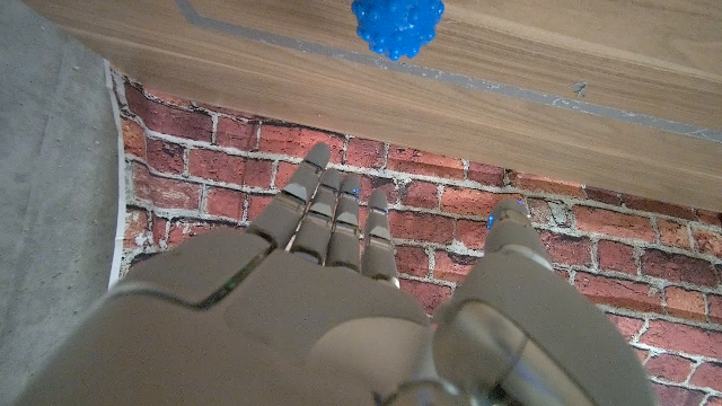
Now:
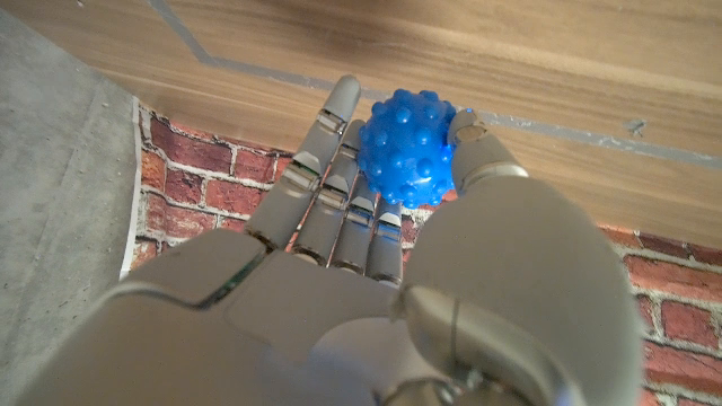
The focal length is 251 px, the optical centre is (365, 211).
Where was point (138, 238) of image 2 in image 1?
[128, 207]
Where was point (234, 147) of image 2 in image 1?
[214, 114]
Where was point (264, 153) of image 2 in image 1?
[246, 121]
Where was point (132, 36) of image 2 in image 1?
out of view
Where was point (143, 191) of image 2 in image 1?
[128, 159]
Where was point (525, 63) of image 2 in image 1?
[494, 31]
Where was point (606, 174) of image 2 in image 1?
[558, 131]
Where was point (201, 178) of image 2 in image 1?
[182, 147]
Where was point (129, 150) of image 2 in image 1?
[105, 118]
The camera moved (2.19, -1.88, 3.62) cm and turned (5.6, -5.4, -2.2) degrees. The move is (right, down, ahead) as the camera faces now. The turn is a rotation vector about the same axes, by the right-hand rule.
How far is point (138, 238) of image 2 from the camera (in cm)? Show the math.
Same point in image 1: (128, 207)
Lens distortion: small
Without the rotation = (128, 207) rotated by (-5.6, 5.4, 2.2) degrees = (169, 223)
Disparity in x = 169 − 138 = 31 px
Pixels from centre = 169 − 365 = -196 px
Depth = (focal length × move right − pixels from centre × move ahead) ÷ disparity = (251 × 2.19 − (-196) × 3.62) ÷ 31 = (549.69 − (-709.52)) ÷ 31 = 1259.21 ÷ 31 = 40.6 cm
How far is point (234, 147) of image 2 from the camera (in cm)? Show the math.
Same point in image 1: (214, 114)
Lens distortion: small, but non-square pixels can throw off triangulation
Depth by eye ≈ 55.2 cm
